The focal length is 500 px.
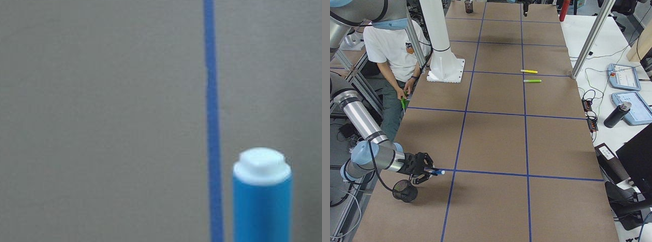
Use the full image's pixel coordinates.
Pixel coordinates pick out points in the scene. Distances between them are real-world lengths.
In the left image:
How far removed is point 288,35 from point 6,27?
0.967 ft

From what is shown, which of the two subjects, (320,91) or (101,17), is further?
(101,17)

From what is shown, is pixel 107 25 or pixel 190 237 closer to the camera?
pixel 190 237

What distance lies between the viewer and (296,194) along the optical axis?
35.6cm

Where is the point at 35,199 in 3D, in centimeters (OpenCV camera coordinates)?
(-10.2, 6.4, 42.4)

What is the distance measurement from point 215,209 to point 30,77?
23.0 centimetres

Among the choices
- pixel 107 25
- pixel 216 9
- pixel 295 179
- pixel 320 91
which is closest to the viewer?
pixel 295 179

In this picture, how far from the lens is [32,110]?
0.470 meters

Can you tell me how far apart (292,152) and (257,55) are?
0.096 metres

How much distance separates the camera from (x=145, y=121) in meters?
0.426

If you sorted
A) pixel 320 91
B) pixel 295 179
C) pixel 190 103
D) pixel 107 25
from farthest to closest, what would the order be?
pixel 107 25, pixel 190 103, pixel 320 91, pixel 295 179

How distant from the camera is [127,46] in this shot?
1.546 feet

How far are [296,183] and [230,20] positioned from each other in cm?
16.9

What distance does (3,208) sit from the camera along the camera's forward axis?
1.411 feet

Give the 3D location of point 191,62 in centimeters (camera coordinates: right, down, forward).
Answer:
(2.7, -5.2, 43.9)

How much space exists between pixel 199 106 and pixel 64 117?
0.405 ft

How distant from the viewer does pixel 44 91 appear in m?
0.476

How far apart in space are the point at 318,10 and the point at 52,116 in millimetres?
256

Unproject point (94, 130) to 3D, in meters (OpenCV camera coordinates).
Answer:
(-0.056, 0.008, 0.438)

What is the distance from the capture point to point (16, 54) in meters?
0.511

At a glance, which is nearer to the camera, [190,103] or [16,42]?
[190,103]

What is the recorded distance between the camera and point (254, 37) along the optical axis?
431mm

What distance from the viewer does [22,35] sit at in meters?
0.521
